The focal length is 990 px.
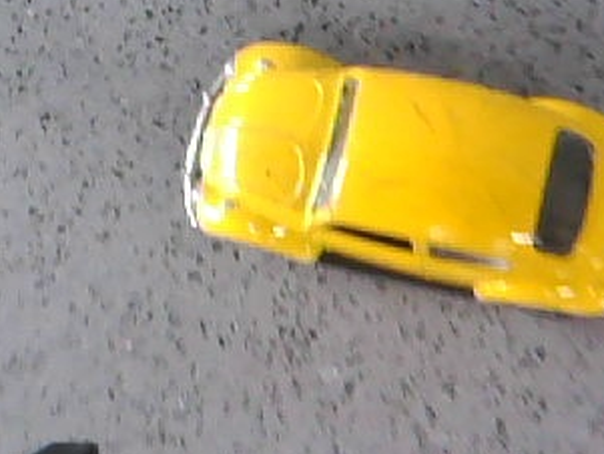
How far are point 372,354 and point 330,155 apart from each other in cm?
5.0

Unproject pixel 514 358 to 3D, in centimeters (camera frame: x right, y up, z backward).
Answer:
(5.0, -3.1, -23.0)

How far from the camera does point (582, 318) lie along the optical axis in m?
0.23

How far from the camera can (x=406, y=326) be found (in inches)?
9.34

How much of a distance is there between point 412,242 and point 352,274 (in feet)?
0.11

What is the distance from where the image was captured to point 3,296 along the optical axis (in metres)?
0.26

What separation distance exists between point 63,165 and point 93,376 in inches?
2.17

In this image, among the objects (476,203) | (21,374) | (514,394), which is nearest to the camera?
(476,203)

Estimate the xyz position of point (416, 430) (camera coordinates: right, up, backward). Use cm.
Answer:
(2.7, -4.8, -23.1)

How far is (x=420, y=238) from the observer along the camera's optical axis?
210 millimetres

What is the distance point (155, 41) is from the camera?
0.27m

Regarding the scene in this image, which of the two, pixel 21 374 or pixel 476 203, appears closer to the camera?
pixel 476 203

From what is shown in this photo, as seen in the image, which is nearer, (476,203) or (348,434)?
(476,203)

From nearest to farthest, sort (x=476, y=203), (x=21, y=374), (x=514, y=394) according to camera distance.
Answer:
(x=476, y=203) → (x=514, y=394) → (x=21, y=374)

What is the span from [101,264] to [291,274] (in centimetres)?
4.9

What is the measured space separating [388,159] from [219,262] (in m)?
0.06

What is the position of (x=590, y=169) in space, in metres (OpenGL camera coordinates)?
(0.062, 0.012, -0.210)

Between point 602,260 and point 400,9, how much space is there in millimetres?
86

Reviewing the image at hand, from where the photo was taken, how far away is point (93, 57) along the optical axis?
26.8 cm

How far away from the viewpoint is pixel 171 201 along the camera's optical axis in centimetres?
25.6

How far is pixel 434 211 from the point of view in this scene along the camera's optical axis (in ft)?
0.68

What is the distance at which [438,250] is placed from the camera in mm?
213
